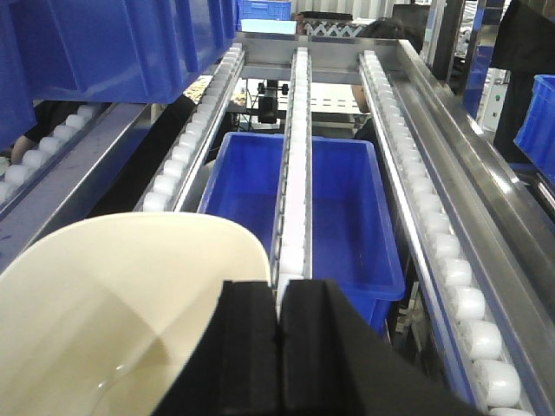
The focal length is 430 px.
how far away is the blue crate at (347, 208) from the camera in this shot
1.047 m

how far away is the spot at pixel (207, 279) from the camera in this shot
0.273 m

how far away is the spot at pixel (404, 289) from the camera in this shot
0.659 m

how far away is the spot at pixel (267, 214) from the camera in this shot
0.992 m

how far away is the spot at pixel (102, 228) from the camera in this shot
0.249 m

